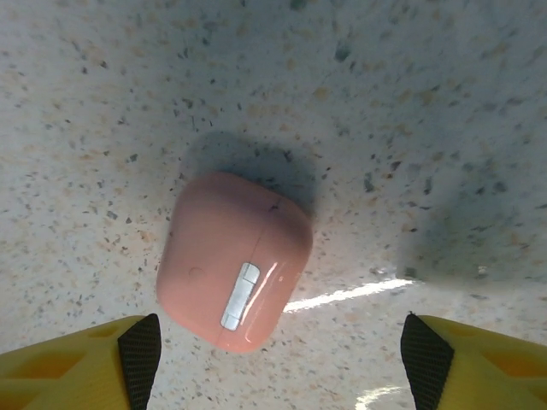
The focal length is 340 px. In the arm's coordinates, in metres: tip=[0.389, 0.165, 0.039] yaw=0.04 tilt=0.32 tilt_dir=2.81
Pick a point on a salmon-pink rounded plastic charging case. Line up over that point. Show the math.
Salmon-pink rounded plastic charging case: pixel (232, 260)
Spot straight below the gripper: (291, 306)
Offset right in the image ≈ -0.016 m
Offset up in the image ≈ 0.017 m
Image right, in the arm's axes = (cos(yaw), sin(yaw)) = (cos(0.04), sin(0.04)) = (0.999, 0.040)
Image up, in the arm's axes = (-sin(yaw), cos(yaw)) = (-0.040, 0.999)
Move = offset right × image right + offset up × image up = -0.016 × (0.999, 0.040) + 0.017 × (-0.040, 0.999) = (-0.017, 0.016) m
Target = tip + move = (0.389, 0.165) + (-0.017, 0.016) = (0.372, 0.181) m
Length of the move = √((-0.017)² + 0.016²) = 0.023 m
Lined up before the move (within 0.02 m)? 0.023 ≥ 0.02, so no
